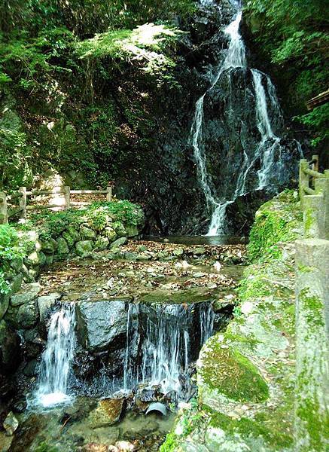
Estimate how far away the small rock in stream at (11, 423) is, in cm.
478.1
